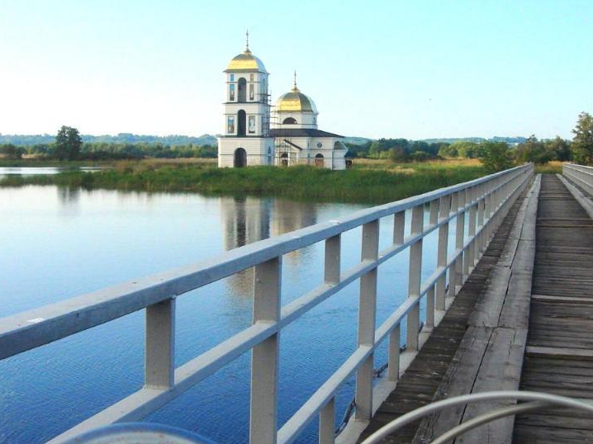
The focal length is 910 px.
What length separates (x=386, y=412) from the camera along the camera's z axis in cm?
478

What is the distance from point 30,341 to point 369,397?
3.26m

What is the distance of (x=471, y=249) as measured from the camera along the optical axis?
33.6 feet

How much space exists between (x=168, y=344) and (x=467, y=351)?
3747mm

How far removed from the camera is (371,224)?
15.1ft

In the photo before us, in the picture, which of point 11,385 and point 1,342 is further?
point 11,385

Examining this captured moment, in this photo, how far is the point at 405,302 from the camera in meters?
5.52

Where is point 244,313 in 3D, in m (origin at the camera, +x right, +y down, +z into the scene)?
(-0.82, 1.45, 14.39)

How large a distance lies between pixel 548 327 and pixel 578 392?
191 centimetres

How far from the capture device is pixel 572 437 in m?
4.25

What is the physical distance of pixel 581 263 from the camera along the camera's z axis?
37.1 ft

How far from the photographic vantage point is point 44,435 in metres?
8.75

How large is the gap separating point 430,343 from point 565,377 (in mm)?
1111

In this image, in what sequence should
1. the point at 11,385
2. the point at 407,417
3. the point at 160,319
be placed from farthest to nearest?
the point at 11,385
the point at 160,319
the point at 407,417

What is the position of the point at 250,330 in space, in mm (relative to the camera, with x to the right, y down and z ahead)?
(-141, 337, 2809)

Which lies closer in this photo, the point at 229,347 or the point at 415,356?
the point at 229,347

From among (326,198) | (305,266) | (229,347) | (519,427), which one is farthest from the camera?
(326,198)

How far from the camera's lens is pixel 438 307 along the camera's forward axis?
734 centimetres

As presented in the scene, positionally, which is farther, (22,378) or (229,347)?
(22,378)

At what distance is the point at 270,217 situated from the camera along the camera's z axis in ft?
120

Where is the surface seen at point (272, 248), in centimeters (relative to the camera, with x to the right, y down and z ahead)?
(-7, 9, 289)

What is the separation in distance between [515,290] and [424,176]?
48629 mm

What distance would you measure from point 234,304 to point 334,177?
145 ft
